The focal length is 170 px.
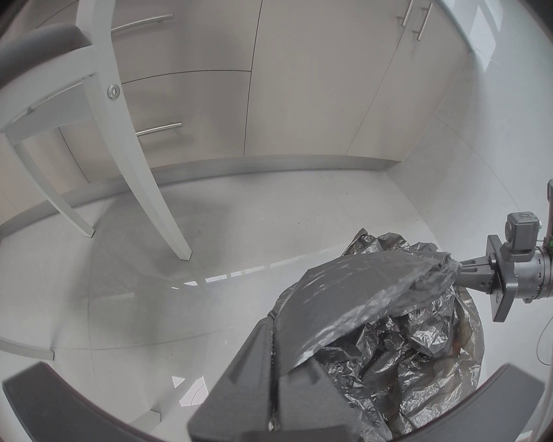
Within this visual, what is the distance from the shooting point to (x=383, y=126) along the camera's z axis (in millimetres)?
518

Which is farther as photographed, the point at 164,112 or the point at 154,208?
the point at 164,112

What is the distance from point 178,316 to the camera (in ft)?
0.954

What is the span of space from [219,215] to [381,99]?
24.37 inches

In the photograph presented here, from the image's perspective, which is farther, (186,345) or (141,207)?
(141,207)

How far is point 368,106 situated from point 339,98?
12.2cm

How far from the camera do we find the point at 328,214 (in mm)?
549

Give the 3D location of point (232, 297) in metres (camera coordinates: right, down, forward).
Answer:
(-0.095, 0.167, 0.343)

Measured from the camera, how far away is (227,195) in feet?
1.683

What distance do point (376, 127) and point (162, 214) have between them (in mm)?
686

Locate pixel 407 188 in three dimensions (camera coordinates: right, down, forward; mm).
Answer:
(666, -176, 735)

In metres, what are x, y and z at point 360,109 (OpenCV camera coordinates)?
(0.257, -0.347, 0.441)

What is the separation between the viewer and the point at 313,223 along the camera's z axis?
20.20 inches

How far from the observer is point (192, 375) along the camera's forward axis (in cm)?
22.8

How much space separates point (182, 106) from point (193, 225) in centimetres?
29.2

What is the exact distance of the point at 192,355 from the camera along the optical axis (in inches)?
9.92

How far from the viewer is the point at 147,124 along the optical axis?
289mm

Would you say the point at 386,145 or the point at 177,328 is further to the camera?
the point at 386,145

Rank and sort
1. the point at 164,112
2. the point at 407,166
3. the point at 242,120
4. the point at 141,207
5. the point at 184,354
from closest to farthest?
the point at 184,354 < the point at 164,112 < the point at 242,120 < the point at 141,207 < the point at 407,166

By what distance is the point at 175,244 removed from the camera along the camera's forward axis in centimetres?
30.2

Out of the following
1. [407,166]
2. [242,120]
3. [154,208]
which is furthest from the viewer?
[407,166]

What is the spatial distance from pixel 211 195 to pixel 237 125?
22.1 centimetres

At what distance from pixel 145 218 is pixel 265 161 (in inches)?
16.59
